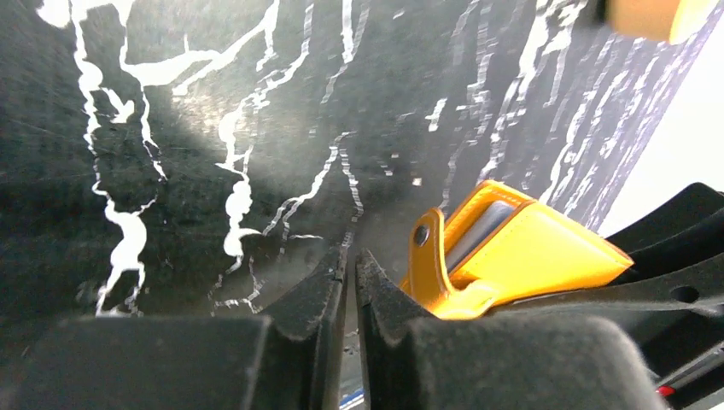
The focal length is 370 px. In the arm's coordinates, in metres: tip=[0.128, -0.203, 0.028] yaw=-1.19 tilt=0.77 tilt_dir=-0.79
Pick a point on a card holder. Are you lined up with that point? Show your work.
Card holder: pixel (541, 256)
Spot straight below the gripper: (323, 233)
Offset right in the image ~ 0.063 m
Offset up in the image ~ -0.006 m
Image right, in the arm's axes = (cos(yaw), sin(yaw)) = (cos(-1.19), sin(-1.19)) = (0.372, -0.928)
Image up, in the arm's axes = (-sin(yaw), cos(yaw)) = (0.928, 0.372)
Move = offset right * image right + offset up * image up = 0.063 * (0.372, -0.928) + (-0.006) * (0.928, 0.372) = (0.018, -0.061) m
New position = tip + move = (0.128, -0.203) + (0.018, -0.061) = (0.146, -0.264) m
Length of the move = sqrt(0.018**2 + (-0.061)**2) = 0.064 m
Lined up (within 0.02 m)? 0.064 >= 0.02, so no
